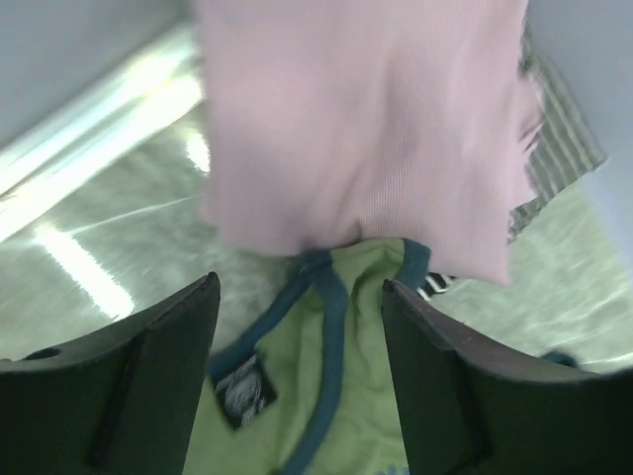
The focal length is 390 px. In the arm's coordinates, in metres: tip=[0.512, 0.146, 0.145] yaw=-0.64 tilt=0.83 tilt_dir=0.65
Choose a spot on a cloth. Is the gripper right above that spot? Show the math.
Cloth: pixel (370, 119)
Where the gripper would land: (262, 254)
Gap right in the picture: about 0.054 m
Gap up in the picture: about 0.079 m
Picture right, in the arm's axes = (cos(yaw), sin(yaw)) = (cos(-0.64), sin(-0.64)) = (0.802, -0.597)
Picture up, in the arm's axes = (-sin(yaw), cos(yaw)) = (0.597, 0.802)
Move = gap right * picture right + gap up * picture up = 0.054 * (0.802, -0.597) + 0.079 * (0.597, 0.802) = (0.090, 0.031) m
Target = tip + move = (0.512, 0.146) + (0.090, 0.031) = (0.602, 0.177) m
Distance to move = sqrt(0.090^2 + 0.031^2) = 0.095 m
Lined up (within 0.02 m)? 0.095 >= 0.02, so no
